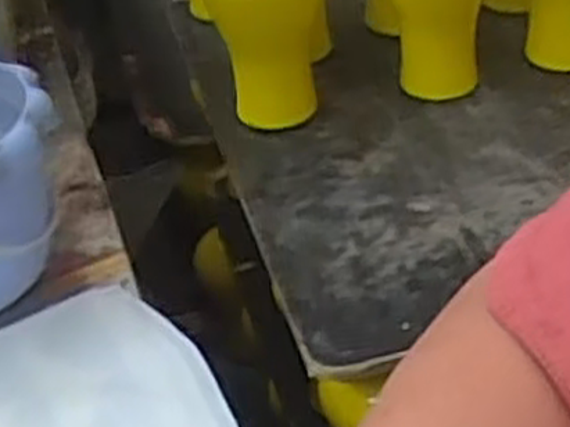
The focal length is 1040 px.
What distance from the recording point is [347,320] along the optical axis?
0.701m

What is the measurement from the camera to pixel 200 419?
548 millimetres

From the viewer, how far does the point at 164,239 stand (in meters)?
1.376

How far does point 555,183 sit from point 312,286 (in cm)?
21.1

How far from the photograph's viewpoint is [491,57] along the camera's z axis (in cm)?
99.5

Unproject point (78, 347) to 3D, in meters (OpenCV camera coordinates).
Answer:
(-0.113, 0.074, 0.596)

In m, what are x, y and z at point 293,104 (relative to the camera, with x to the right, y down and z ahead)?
(0.010, -0.111, 1.064)

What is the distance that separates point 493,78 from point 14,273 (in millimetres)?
528

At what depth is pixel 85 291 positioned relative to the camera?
0.639 meters

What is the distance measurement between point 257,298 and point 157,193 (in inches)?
6.58

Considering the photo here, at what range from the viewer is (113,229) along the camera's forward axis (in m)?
0.691

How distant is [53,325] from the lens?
619 mm

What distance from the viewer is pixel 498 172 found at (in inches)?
32.50

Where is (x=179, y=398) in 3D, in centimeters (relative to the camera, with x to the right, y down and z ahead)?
(-5.4, 9.7, 56.1)

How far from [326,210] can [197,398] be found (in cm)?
28.0

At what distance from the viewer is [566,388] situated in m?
0.340
